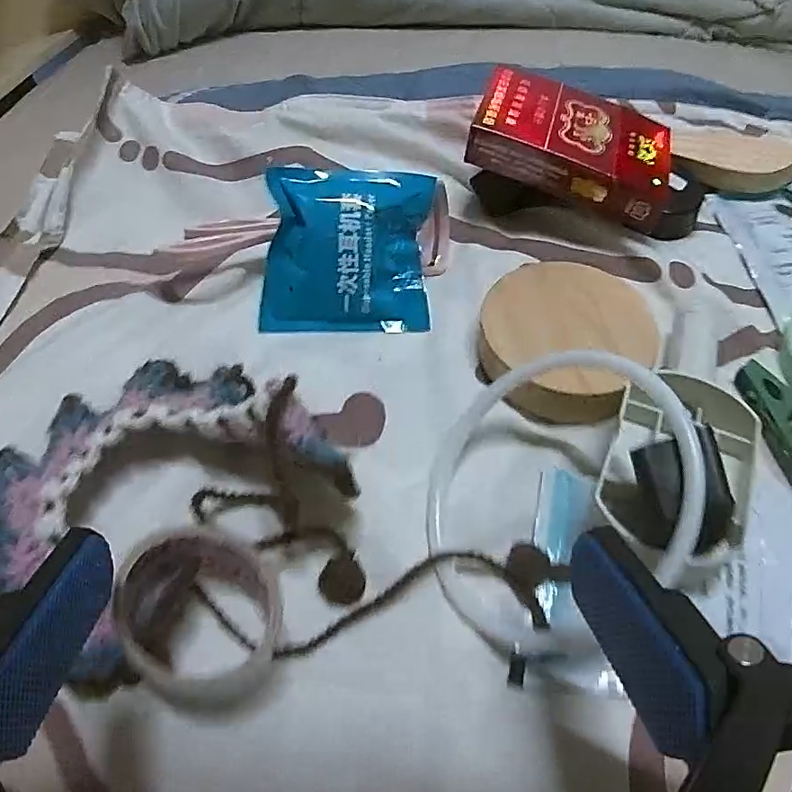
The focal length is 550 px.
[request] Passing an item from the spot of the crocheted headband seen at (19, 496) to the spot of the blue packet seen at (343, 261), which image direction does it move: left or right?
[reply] Right.
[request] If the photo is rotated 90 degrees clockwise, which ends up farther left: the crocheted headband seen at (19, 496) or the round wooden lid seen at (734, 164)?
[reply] The crocheted headband.
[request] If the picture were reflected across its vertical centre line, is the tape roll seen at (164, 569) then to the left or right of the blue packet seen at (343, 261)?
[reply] Right.
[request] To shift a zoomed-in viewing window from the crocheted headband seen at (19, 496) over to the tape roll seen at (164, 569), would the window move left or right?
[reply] Right.
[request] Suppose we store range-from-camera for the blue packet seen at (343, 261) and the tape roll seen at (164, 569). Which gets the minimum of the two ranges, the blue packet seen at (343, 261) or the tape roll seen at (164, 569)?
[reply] The tape roll.
